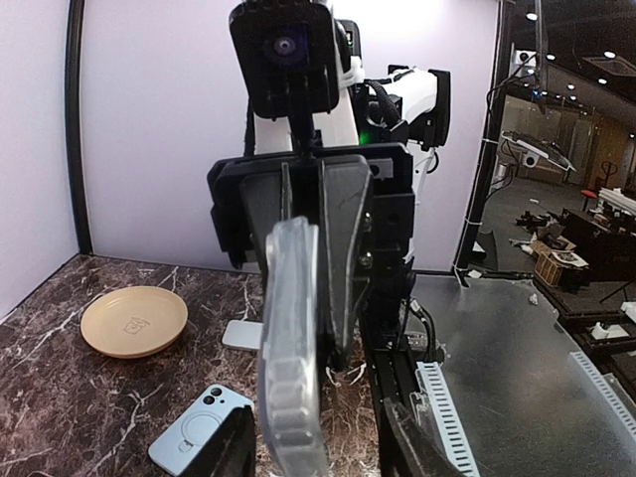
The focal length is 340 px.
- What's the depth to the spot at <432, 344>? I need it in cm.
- 57.1 cm.
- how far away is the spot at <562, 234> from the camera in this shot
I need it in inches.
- 117.1 in.
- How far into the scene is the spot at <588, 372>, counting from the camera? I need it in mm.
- 488 mm.
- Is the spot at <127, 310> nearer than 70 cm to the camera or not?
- Yes.
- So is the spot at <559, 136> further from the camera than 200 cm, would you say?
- Yes.
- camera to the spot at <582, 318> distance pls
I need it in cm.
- 63.3 cm.
